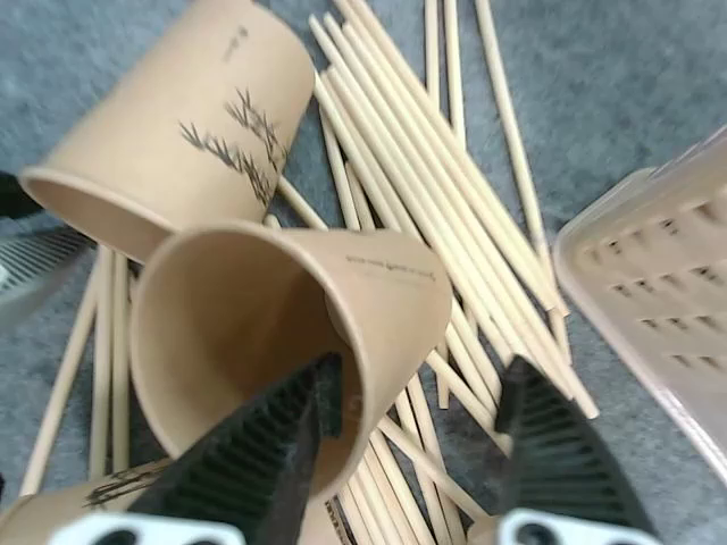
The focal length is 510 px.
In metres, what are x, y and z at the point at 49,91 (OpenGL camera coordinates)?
(-0.140, 0.078, -0.219)

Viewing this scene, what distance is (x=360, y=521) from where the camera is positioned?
0.645ft

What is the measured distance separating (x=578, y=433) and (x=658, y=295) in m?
0.089

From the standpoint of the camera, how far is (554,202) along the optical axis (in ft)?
0.730

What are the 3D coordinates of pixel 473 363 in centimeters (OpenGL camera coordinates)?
(3.9, -3.7, -20.6)

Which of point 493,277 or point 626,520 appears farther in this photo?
point 493,277

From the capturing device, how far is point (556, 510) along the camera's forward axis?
80 millimetres

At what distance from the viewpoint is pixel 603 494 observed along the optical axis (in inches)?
3.24

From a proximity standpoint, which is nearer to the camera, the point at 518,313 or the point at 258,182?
the point at 258,182

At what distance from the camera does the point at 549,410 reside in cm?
10.5

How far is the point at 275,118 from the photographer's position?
172 mm

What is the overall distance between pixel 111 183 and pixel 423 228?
0.383ft

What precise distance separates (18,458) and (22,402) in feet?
0.068

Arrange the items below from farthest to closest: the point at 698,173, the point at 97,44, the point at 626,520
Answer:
the point at 97,44 → the point at 698,173 → the point at 626,520

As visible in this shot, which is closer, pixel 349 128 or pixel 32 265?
pixel 32 265

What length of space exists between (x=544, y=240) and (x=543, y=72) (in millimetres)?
79

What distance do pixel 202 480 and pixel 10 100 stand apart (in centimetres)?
21.4

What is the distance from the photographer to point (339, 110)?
219 millimetres

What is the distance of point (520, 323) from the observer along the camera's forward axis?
20.9cm

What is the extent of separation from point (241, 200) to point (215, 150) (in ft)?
0.054

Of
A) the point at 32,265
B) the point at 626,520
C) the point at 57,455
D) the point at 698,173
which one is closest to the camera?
the point at 626,520

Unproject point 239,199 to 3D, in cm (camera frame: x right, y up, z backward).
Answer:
(-4.3, 2.3, -15.9)

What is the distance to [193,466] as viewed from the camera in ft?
0.286
